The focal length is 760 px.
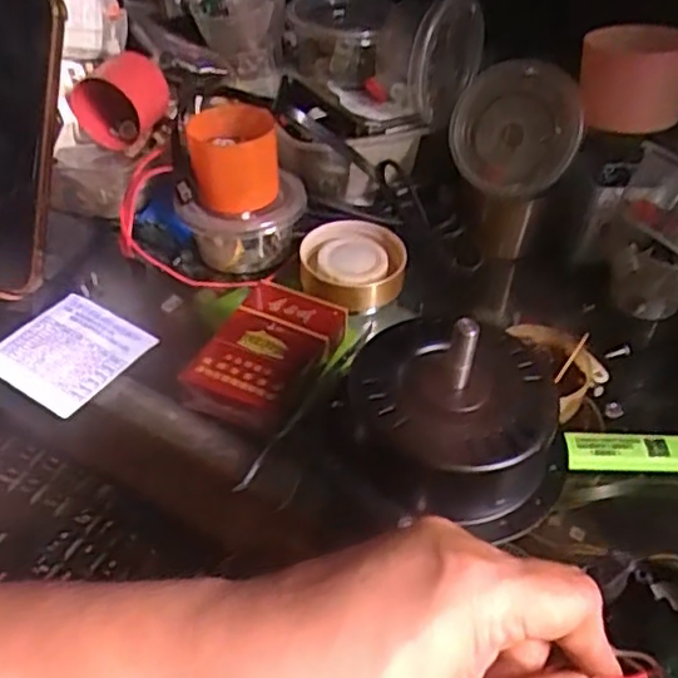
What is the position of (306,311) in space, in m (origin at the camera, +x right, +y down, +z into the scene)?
(-0.018, -0.015, 0.425)

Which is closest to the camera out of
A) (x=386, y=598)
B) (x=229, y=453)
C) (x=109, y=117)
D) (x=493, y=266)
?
(x=386, y=598)

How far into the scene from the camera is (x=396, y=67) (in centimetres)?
51.7

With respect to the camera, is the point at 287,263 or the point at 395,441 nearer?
the point at 395,441

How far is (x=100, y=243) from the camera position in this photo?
498mm

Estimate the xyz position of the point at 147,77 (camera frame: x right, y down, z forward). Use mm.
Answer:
(-118, -161, 470)

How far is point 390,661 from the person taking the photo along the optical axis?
0.750 ft

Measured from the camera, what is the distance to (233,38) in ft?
1.702

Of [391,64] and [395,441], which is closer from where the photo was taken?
[395,441]

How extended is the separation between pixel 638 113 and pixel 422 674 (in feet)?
1.236

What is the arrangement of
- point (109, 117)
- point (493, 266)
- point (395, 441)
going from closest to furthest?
1. point (395, 441)
2. point (109, 117)
3. point (493, 266)

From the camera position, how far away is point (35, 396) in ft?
1.336

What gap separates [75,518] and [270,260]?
0.203m

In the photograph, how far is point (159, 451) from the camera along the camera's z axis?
1.279ft

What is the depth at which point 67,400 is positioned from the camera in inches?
15.93

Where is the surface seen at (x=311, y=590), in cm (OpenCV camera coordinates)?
(-0.9, 8.4, 25.2)

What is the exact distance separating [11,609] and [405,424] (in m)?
0.167

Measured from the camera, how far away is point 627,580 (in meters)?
0.301

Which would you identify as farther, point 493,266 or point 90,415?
point 493,266

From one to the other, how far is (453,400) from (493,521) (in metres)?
0.053

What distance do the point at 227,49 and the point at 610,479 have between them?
0.372 metres

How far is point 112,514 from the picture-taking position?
474 millimetres

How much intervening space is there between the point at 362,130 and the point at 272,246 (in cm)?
9.3
